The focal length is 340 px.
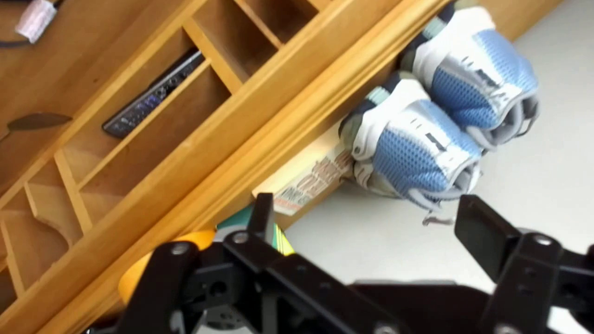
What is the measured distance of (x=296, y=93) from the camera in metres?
0.347

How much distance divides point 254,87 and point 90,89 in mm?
461

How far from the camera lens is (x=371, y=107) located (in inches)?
11.06

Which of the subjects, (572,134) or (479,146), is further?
(572,134)

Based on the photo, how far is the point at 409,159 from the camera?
273 mm

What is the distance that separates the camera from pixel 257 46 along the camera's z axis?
58.0 cm

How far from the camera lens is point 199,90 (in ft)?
1.521

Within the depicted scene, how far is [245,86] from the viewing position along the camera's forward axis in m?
0.332

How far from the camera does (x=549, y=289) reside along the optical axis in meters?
0.085

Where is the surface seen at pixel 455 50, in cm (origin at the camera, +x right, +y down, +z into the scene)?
(12.9, -9.8, 28.2)

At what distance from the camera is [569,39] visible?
0.501 meters

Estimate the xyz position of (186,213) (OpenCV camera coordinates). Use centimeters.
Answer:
(-11.3, 4.5, 34.2)

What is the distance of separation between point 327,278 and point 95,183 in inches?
19.53

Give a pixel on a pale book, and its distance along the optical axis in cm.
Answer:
(311, 179), 37.6 cm

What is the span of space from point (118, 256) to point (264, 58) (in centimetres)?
38.1

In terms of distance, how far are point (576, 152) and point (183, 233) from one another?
1.685ft

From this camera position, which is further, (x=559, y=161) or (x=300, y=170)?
(x=559, y=161)

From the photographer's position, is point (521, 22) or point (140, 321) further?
point (521, 22)

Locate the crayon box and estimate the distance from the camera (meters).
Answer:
(284, 242), 0.359 meters
